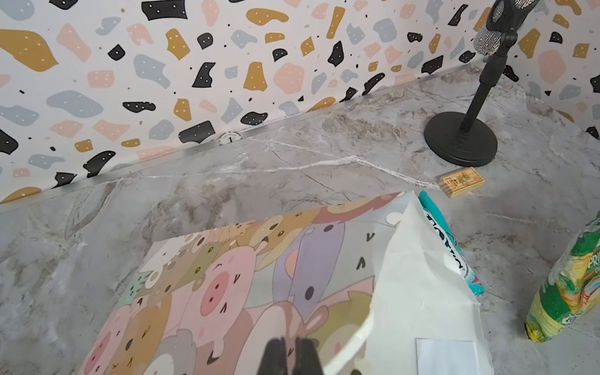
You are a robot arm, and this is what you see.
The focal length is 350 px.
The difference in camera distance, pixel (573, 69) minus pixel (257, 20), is eighteen centimetres.
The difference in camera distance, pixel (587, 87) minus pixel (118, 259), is twenty-two centimetres.
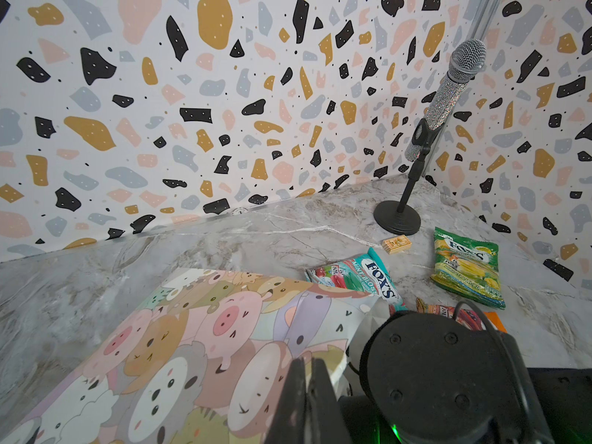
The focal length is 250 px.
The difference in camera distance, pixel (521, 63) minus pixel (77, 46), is nineteen centimetres.
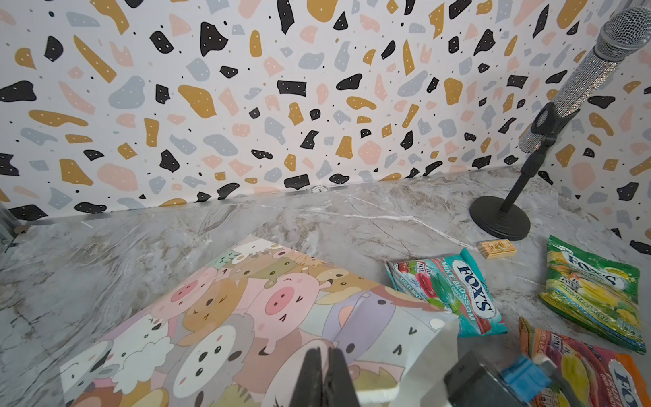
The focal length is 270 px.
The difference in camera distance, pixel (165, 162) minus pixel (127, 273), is eight centimetres.
